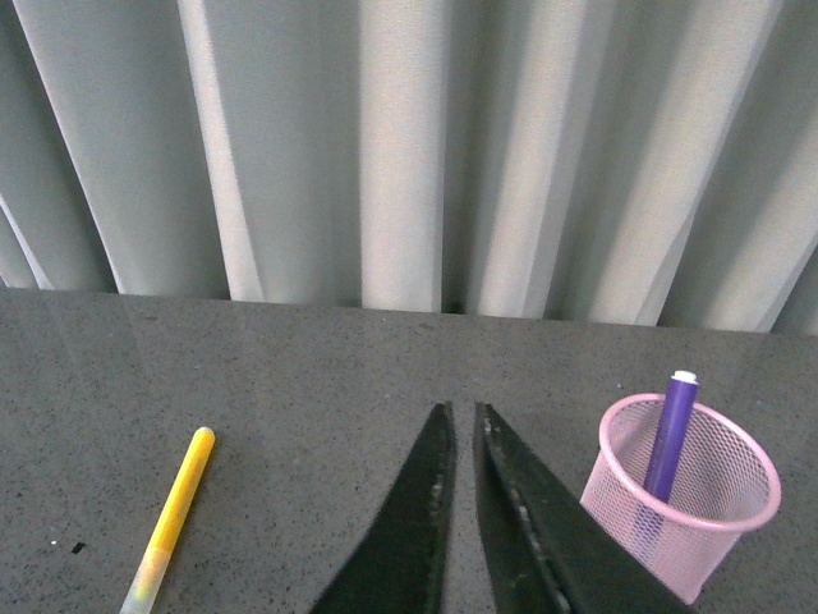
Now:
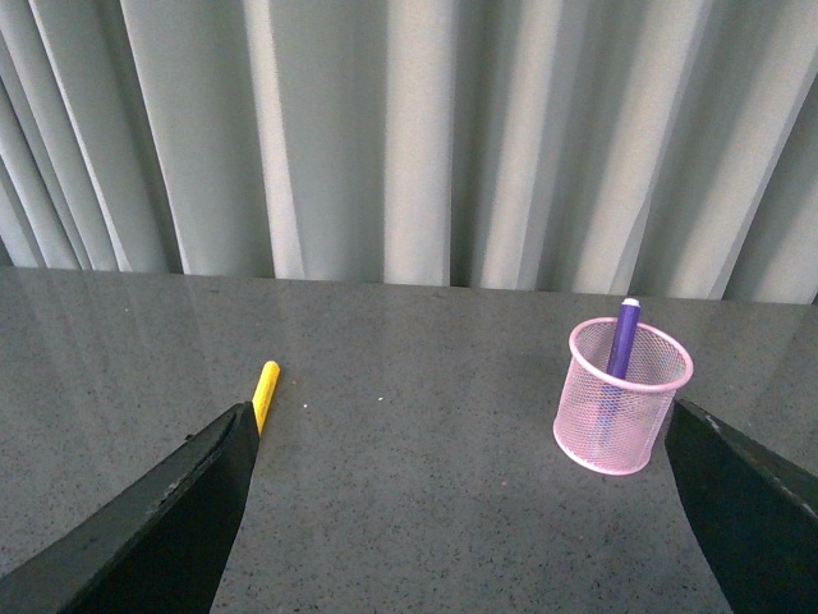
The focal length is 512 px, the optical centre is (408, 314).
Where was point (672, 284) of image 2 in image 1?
[711, 312]
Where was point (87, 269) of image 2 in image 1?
[1, 286]
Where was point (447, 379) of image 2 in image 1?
hidden
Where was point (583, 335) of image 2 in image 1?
[617, 419]
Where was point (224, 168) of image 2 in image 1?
[159, 166]
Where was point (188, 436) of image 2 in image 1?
[77, 547]
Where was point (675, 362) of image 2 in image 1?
[749, 469]
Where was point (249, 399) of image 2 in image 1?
[167, 489]
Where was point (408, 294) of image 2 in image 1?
[389, 324]
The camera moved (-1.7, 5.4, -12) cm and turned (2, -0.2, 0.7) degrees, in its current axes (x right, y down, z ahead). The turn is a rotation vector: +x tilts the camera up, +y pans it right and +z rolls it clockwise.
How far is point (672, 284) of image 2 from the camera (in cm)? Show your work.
Match in image 1: (711, 312)
Lens distortion: small
Corrected for the turn = (711, 312) rotated by (-2, 0.2, -0.7) degrees = (714, 326)
Shift in x = 714 - 672 = 42 px
Pixels from centre = 714 - 408 = 306 px
Depth = (focal length * move right - pixels from centre * move ahead) / shift = (512 * (-1.7) - 306 * (-12)) / 42 = (-870.4 - (-3672)) / 42 = 2801.6 / 42 = 66.7 cm
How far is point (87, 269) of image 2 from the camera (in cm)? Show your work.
Match in image 1: (1, 286)
Lens distortion: small
Corrected for the turn = (1, 286) rotated by (-2, 0.2, -0.7) degrees = (4, 309)
Shift in x = 4 - 87 = -83 px
Pixels from centre = 4 - 408 = -404 px
Depth = (focal length * move right - pixels from centre * move ahead) / shift = (512 * (-1.7) - (-404) * (-12)) / (-83) = (-870.4 - 4848) / (-83) = -5718.4 / (-83) = 68.9 cm
